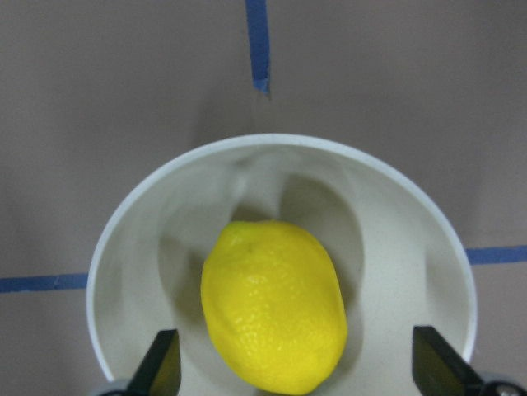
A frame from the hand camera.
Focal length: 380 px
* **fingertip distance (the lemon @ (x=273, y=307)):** 15 millimetres
